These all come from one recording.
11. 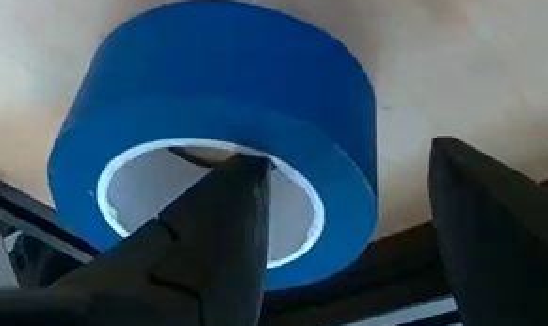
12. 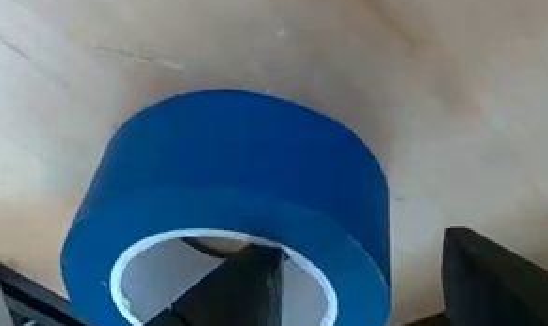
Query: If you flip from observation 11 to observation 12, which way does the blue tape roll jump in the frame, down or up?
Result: down
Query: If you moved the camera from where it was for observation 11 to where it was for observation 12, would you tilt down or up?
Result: up
